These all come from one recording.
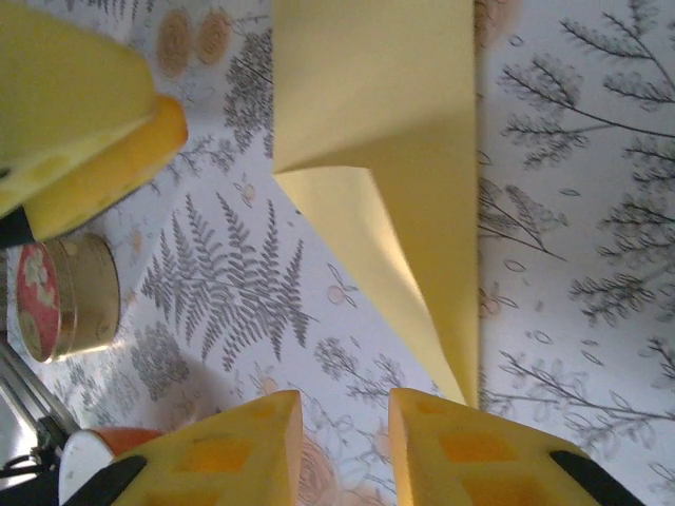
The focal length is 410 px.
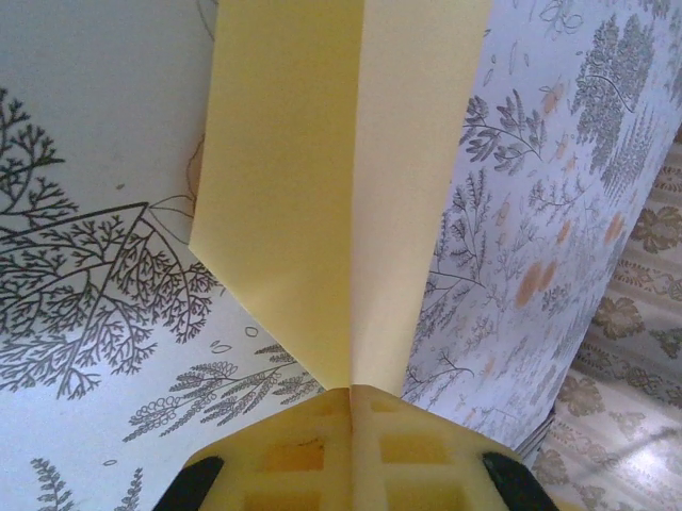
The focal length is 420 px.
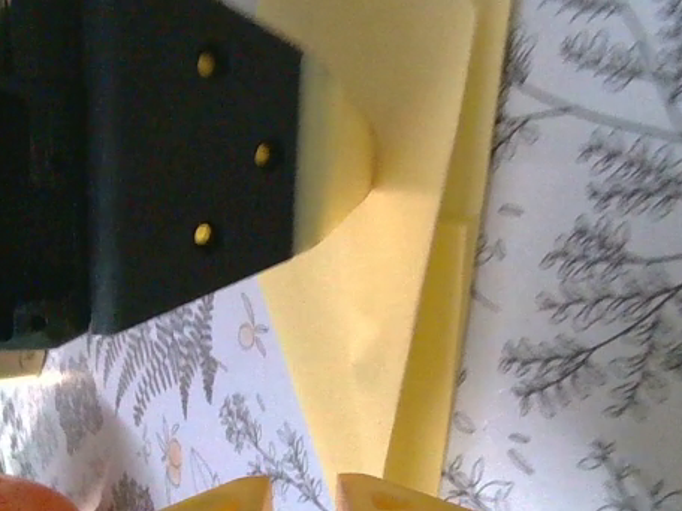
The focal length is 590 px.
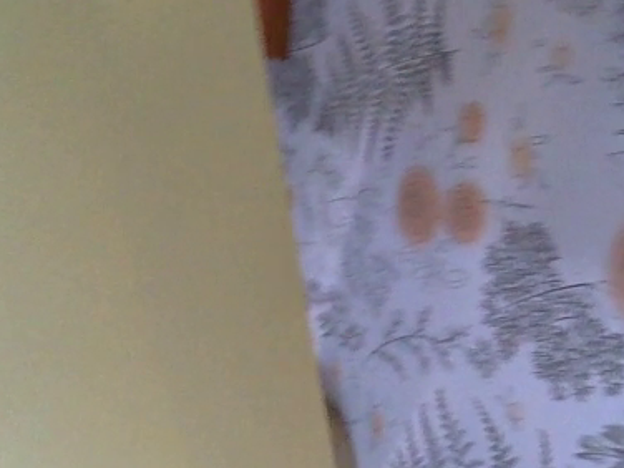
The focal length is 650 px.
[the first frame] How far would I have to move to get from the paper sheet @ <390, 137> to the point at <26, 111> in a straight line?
Looks like 11.4 cm.

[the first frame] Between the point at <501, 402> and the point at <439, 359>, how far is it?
~2.4 cm

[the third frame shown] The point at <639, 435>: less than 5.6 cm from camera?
no

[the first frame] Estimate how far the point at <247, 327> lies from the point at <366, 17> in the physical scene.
Close to 15.6 cm.

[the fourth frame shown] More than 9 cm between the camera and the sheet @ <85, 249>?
yes

